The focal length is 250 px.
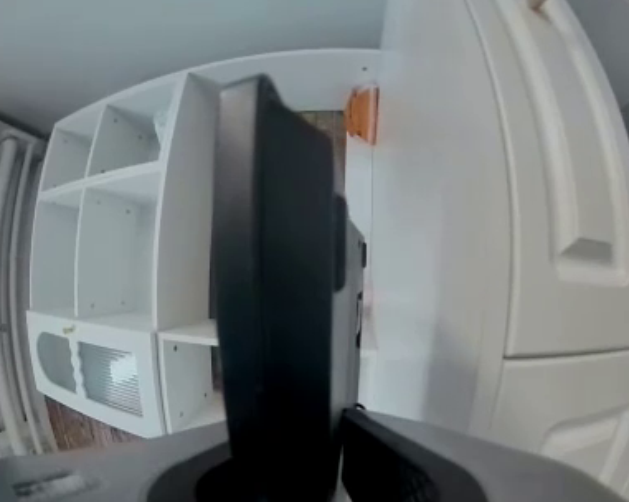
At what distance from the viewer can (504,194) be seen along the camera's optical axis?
121 millimetres

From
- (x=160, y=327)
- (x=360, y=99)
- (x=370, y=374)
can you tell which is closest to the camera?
(x=370, y=374)

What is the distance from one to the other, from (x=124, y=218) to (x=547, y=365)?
1061mm

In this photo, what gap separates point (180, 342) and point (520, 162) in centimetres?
72.6

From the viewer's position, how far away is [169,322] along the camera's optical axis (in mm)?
570

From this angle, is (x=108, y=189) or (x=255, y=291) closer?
(x=255, y=291)

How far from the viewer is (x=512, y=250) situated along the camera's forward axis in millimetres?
118

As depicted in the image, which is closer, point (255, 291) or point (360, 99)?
point (255, 291)

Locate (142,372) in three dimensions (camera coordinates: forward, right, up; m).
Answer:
(0.498, -0.426, -0.283)

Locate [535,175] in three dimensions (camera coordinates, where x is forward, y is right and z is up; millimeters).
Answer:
(121, 133, 50)

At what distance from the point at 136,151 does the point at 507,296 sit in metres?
1.10

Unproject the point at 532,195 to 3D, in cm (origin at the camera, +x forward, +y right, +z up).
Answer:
(12.0, 12.8, 3.7)

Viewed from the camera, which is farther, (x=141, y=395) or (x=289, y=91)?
(x=289, y=91)

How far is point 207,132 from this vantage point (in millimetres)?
737

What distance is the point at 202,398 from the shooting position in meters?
0.65

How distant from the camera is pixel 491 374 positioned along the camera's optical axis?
113 millimetres

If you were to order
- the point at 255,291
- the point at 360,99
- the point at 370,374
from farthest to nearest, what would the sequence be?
the point at 360,99, the point at 370,374, the point at 255,291

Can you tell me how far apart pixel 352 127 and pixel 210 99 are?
460mm

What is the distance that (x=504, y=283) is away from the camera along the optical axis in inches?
4.62

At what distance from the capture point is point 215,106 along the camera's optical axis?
0.77 meters

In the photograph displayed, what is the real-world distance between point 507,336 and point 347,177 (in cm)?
66.1

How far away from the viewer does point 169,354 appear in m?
0.53

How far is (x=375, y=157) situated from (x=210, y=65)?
0.52 m
